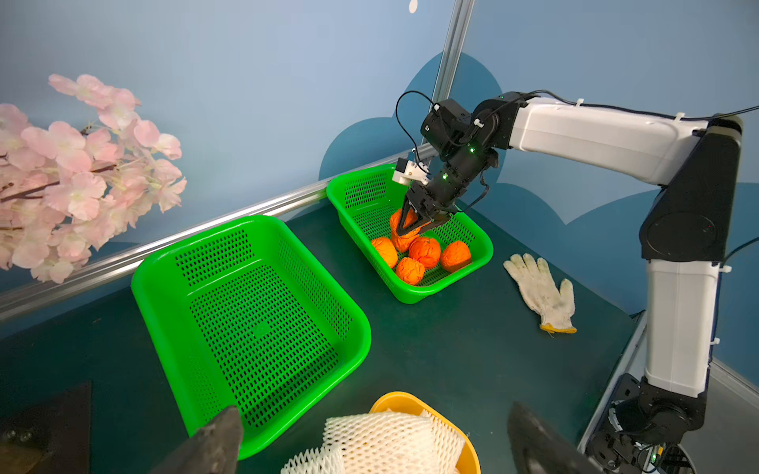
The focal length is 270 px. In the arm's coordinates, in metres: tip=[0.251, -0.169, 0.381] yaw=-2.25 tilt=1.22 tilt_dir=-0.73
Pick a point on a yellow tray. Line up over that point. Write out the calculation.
Yellow tray: at (401, 402)
Going straight down, the gripper lands: below the image
Offset right in the image ≈ 0.078 m
Offset up in the image ≈ 0.088 m
Image right, in the arm's axes = (cos(yaw), sin(yaw)) = (cos(-2.25), sin(-2.25)) = (-0.628, -0.778)
Image up, in the arm's axes = (-sin(yaw), cos(yaw)) = (0.778, -0.628)
Move = offset right * image right + offset up * image up = 0.078 * (-0.628, -0.778) + 0.088 * (0.778, -0.628) = (0.019, -0.116) m
Goal = tip + move = (0.251, -0.169) + (0.019, -0.116) = (0.270, -0.285) m
Distance to move = sqrt(0.019^2 + (-0.116)^2) = 0.118 m
Lined up before the move (within 0.02 m)? 0.118 >= 0.02, so no
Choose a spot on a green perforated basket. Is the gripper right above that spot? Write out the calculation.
Green perforated basket: at (259, 330)
Going straight down, the gripper lands: below the image
Offset right in the image ≈ -0.168 m
Offset up in the image ≈ 0.205 m
Image right, in the arm's axes = (cos(yaw), sin(yaw)) = (cos(-2.25), sin(-2.25)) = (-0.628, -0.778)
Image up, in the arm's axes = (-sin(yaw), cos(yaw)) = (0.778, -0.628)
Move = offset right * image right + offset up * image up = -0.168 * (-0.628, -0.778) + 0.205 * (0.778, -0.628) = (0.265, 0.002) m
Goal = tip + move = (0.251, -0.169) + (0.265, 0.002) = (0.516, -0.167) m
Distance to move = sqrt(0.265^2 + 0.002^2) = 0.265 m
Lined up (within 0.02 m)? 0.265 >= 0.02, so no
